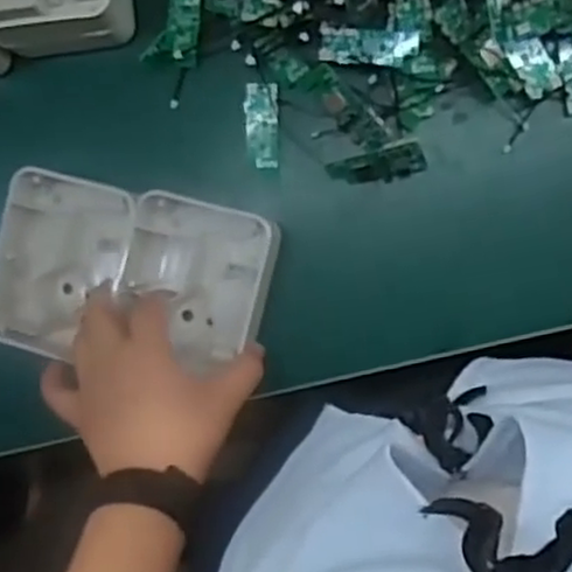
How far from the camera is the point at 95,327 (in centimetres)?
54.1

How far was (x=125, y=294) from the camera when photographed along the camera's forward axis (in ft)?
1.860

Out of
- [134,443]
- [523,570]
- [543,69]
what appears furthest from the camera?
[543,69]

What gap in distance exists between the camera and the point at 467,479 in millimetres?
301

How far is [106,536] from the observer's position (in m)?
0.451

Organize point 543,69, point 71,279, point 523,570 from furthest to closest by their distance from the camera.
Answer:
point 71,279
point 543,69
point 523,570

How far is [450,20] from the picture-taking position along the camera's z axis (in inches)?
21.40

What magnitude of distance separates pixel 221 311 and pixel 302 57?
0.186 m

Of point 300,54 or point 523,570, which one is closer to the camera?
point 523,570

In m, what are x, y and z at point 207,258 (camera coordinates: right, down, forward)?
(-0.055, -0.020, 0.581)

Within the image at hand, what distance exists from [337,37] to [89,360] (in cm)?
27.1

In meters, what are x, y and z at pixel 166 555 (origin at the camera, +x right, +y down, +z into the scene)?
(-0.066, 0.148, 0.463)

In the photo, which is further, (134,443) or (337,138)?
(337,138)

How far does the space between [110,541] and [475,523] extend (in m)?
0.284

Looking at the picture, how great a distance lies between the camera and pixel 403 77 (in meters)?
0.566

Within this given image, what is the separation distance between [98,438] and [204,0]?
0.303 meters

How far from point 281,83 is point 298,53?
0.96 inches

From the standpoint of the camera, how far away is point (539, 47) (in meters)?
0.546

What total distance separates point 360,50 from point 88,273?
25.2 centimetres

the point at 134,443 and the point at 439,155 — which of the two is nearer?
the point at 134,443

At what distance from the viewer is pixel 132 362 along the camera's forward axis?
520 millimetres

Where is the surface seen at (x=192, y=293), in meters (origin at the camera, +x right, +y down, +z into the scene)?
(-0.067, 0.005, 0.590)

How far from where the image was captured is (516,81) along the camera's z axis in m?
0.555
